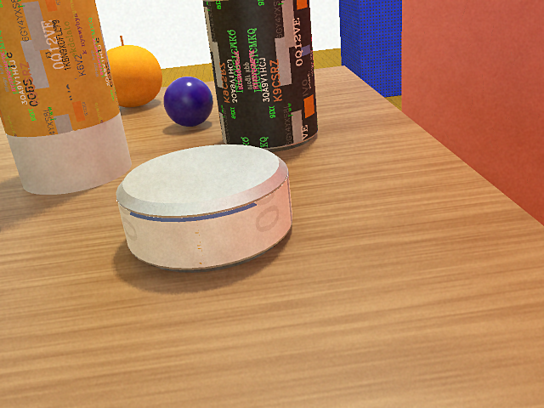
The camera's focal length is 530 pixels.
The estimated depth of the ball near (188,101) from the camera is 0.437m.
Seen from the camera, the can near (206,207) lies at a depth of 0.224m.
In the comparison between pixel (187,219) and pixel (73,21), the closer to the camera is pixel (187,219).
Looking through the camera, pixel (262,25) is about 0.340m away.
In this image, the depth of pixel (399,76) is roughly 3.025m.
